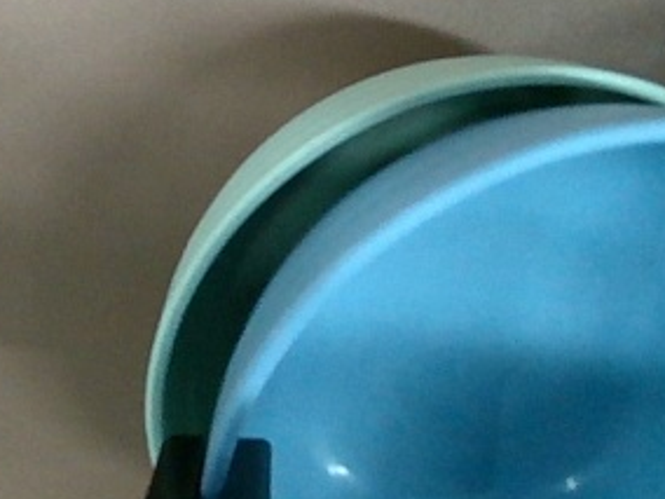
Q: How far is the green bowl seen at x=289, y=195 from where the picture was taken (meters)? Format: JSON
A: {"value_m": 0.175}
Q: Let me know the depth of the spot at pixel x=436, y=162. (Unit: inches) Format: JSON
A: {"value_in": 5.5}
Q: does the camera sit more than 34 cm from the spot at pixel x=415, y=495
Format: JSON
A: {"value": false}
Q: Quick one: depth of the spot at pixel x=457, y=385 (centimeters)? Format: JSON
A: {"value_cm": 19.7}
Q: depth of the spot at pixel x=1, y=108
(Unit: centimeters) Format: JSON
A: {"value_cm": 19.2}
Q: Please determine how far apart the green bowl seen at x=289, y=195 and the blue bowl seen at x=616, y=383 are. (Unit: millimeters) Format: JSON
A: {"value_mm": 81}
